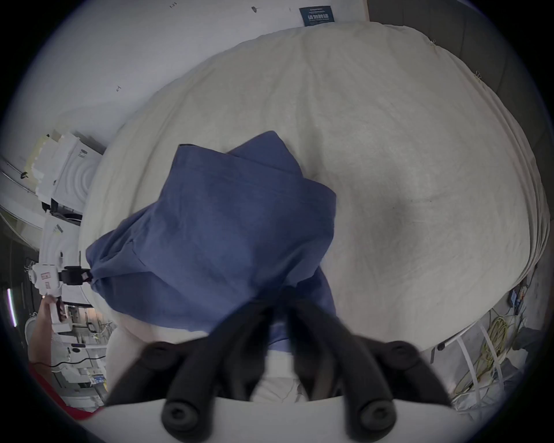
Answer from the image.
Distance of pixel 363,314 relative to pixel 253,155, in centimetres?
18.9 centimetres.

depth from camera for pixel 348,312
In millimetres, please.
116 millimetres.

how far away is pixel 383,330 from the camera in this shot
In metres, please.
0.102 metres.

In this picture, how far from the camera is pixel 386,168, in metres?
0.133 metres.

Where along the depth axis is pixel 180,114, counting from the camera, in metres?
0.285 metres.

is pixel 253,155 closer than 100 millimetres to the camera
No.

